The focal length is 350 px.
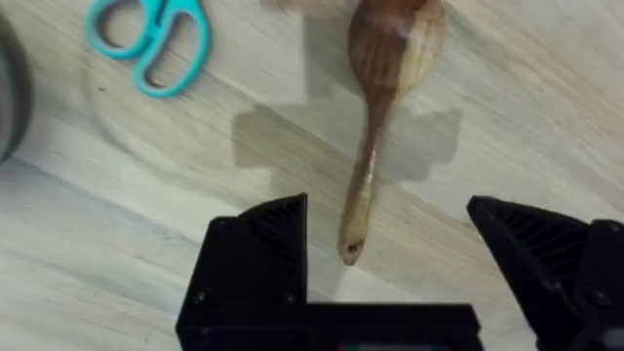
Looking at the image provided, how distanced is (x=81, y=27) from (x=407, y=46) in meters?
0.23

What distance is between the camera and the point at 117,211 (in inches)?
11.98

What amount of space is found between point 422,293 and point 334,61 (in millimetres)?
251

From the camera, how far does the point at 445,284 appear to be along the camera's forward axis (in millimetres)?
367

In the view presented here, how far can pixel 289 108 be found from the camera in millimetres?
283

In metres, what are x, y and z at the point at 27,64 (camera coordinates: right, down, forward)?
(-0.202, -0.082, 0.255)

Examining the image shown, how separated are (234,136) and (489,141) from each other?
0.718 feet

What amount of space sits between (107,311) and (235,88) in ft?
0.83

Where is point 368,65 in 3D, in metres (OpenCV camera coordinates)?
(0.044, -0.084, 0.264)

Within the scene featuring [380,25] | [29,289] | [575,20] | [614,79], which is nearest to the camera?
[380,25]

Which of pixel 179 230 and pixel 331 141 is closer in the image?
pixel 331 141

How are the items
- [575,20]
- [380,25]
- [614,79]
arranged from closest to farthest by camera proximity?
1. [380,25]
2. [575,20]
3. [614,79]

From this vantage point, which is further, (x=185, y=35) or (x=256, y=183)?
(x=256, y=183)

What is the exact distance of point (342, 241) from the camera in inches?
12.88

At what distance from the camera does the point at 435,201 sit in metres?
0.33

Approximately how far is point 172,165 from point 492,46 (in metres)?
0.27

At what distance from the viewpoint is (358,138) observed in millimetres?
297

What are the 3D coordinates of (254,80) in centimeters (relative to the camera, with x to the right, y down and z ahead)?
(-4.2, -7.6, 27.3)

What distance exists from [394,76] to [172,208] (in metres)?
0.21

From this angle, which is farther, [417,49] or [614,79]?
[614,79]

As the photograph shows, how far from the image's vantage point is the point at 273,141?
0.29 metres

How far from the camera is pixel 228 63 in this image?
0.874 ft

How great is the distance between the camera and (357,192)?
0.31 metres
